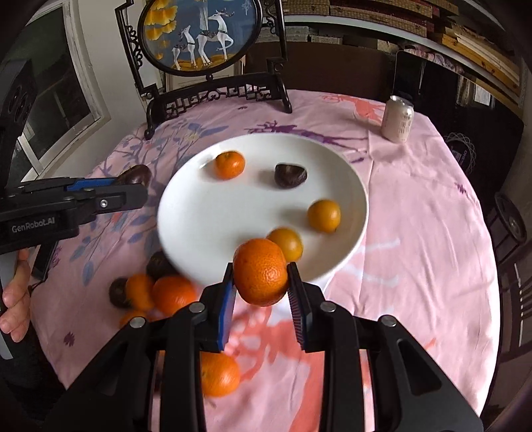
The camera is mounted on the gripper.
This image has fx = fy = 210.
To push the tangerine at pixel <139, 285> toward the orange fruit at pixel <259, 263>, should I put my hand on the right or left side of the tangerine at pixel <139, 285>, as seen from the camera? Left.
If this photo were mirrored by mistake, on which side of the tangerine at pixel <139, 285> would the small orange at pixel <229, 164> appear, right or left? Left.
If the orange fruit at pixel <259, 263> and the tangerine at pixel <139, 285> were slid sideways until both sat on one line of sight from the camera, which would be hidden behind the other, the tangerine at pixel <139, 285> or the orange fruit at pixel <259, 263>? The tangerine.
